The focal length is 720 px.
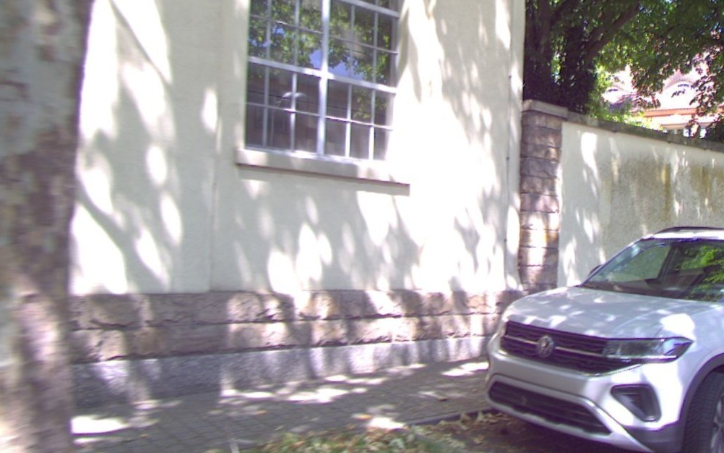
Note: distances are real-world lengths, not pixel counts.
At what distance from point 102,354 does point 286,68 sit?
3.03 metres

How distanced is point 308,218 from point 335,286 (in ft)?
2.36

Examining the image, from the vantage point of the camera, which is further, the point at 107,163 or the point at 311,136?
the point at 311,136

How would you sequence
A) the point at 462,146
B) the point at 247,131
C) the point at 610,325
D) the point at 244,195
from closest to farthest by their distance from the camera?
the point at 610,325
the point at 244,195
the point at 247,131
the point at 462,146

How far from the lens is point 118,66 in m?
6.18

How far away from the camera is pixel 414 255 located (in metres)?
7.84

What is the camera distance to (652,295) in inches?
187

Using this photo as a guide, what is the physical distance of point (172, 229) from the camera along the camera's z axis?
6397 mm

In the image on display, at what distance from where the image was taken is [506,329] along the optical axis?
5.04 m

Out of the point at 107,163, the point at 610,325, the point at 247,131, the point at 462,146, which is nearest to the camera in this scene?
the point at 610,325

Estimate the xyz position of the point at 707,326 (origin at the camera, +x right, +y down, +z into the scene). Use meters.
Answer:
(2.15, 0.60, 4.22)

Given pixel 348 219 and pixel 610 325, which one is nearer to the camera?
pixel 610 325

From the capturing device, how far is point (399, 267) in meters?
7.71

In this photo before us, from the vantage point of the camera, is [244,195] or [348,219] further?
[348,219]

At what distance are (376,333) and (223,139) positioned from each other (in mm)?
2367

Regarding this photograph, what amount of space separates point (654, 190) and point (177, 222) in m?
6.76

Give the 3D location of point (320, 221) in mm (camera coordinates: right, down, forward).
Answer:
(-390, -50, 7216)

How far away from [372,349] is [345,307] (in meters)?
0.53

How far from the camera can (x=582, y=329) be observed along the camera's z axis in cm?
440

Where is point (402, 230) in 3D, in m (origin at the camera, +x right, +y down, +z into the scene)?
(0.46, 0.05, 7.76)

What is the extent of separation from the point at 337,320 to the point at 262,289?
0.82 meters

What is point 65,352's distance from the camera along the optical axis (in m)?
5.83

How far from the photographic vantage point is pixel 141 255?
627cm
